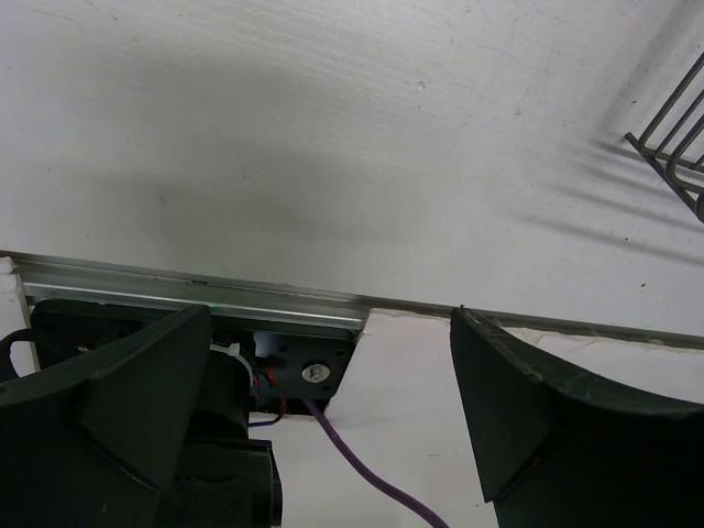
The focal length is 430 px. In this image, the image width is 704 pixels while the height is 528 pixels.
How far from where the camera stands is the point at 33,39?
0.171 m

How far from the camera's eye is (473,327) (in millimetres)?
124

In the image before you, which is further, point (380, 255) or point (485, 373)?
point (380, 255)

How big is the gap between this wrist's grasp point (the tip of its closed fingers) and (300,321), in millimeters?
145

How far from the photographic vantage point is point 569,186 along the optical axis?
0.819 feet

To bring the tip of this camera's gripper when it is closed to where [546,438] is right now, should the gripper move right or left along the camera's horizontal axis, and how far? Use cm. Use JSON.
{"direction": "right", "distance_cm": 4.2}

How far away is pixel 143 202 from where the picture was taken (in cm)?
22.1

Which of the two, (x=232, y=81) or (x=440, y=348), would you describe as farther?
(x=440, y=348)

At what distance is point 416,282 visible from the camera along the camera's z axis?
0.281 m

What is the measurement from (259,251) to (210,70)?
3.91 inches

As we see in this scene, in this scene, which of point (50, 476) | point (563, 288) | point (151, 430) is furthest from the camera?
point (563, 288)

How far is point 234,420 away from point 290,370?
2.91 inches

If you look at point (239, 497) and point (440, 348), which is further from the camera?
point (440, 348)

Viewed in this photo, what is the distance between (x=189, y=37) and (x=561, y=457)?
0.636 ft

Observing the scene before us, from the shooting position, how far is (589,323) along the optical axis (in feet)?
1.095

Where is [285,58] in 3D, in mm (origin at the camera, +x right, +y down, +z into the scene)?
(-26, -92, 188)

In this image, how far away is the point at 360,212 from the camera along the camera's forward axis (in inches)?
9.54

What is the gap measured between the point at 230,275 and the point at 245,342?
0.053 m

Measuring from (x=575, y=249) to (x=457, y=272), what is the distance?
80 mm

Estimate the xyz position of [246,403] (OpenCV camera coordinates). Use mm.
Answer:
(-59, 83, 264)

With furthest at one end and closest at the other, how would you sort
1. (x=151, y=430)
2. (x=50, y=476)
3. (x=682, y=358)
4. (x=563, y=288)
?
(x=682, y=358)
(x=563, y=288)
(x=151, y=430)
(x=50, y=476)

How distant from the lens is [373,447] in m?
0.401

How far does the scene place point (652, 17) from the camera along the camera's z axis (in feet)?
0.647

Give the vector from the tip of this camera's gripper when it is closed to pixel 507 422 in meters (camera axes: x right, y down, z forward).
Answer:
(0.042, 0.018, -0.052)

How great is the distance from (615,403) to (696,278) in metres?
0.334

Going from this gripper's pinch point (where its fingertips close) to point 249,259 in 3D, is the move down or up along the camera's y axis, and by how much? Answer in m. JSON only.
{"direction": "up", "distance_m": 0.022}

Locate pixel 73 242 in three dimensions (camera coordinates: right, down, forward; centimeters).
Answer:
(-14.5, -1.4, 23.0)
